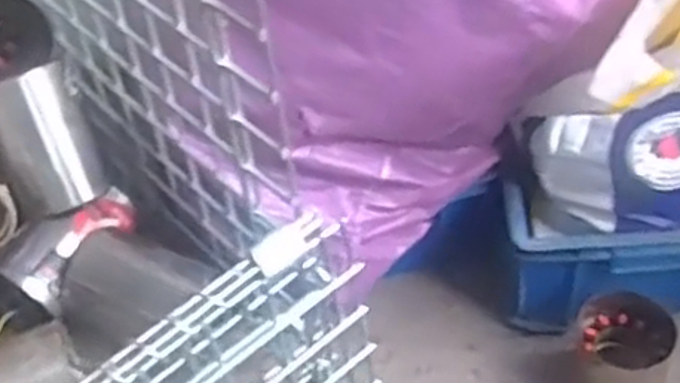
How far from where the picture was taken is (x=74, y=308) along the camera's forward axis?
871 mm

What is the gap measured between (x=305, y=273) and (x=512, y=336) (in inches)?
15.83

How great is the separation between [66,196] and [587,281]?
510mm

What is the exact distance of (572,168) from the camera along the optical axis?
908mm

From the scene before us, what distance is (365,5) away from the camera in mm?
726

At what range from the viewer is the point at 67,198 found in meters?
0.883

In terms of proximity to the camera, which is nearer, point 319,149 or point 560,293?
point 319,149

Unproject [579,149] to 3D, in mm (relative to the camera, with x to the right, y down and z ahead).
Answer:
(228, -40, 902)

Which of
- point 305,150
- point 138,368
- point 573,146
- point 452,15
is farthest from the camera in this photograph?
point 573,146

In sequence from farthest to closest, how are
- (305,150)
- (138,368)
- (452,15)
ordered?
(305,150) → (452,15) → (138,368)

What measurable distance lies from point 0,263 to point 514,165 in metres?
0.513

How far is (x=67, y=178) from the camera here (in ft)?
2.895

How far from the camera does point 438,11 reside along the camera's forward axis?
0.732m

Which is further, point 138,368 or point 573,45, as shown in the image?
point 573,45

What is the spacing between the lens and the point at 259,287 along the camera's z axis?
0.632m

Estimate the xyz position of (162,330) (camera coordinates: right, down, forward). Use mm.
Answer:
(-112, 87, 602)

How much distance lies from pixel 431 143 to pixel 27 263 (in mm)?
382

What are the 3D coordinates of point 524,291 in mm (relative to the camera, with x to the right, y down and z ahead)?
(189, 102, 977)

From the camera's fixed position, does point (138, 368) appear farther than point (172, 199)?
No

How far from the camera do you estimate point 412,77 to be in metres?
0.778

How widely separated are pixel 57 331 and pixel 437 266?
0.442 metres

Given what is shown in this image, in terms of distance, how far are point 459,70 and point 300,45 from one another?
5.32 inches

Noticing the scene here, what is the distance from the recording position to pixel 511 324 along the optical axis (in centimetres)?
105.0
